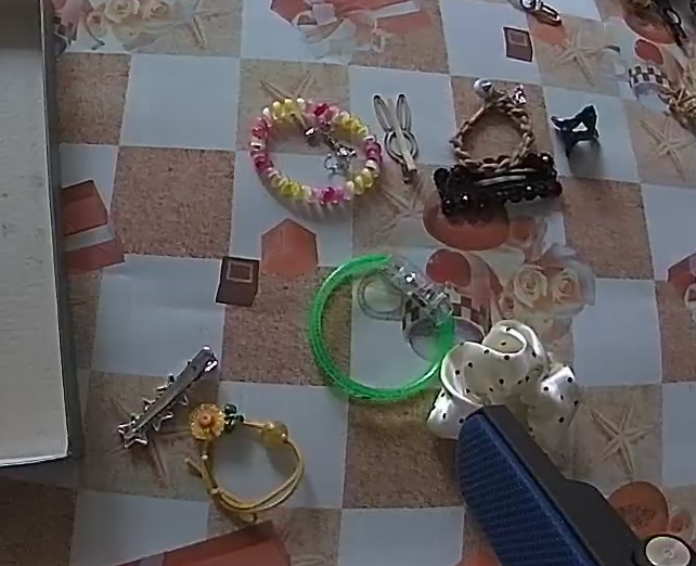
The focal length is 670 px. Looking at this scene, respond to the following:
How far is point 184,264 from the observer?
344 mm

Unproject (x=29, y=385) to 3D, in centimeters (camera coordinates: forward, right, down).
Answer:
(30.8, -15.8, 5.5)

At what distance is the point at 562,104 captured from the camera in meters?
0.418

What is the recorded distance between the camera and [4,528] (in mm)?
288

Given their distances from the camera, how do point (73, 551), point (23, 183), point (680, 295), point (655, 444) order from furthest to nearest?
1. point (680, 295)
2. point (655, 444)
3. point (23, 183)
4. point (73, 551)

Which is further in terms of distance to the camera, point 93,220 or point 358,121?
point 358,121

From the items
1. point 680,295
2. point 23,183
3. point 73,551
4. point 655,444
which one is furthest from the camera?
point 680,295

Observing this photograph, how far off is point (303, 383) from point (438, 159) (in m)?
0.152

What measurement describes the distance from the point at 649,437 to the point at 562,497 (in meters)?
0.315

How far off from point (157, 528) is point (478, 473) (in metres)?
0.235

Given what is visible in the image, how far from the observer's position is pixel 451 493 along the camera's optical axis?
13.32 inches

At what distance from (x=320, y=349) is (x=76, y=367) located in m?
0.125

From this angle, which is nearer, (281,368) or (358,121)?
(281,368)

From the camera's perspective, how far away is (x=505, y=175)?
385 millimetres

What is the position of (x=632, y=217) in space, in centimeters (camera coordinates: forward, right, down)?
(40.5, 18.7, -3.7)

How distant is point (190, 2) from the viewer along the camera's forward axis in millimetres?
388

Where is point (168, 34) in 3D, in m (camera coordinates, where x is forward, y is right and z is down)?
(0.379, -0.106, -0.153)

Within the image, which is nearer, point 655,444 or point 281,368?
point 281,368

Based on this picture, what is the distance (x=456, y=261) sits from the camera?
0.373 meters

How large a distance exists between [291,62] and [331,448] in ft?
0.737

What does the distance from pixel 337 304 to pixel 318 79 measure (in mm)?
137

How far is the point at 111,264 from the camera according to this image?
33.6cm

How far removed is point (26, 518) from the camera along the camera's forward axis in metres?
0.292
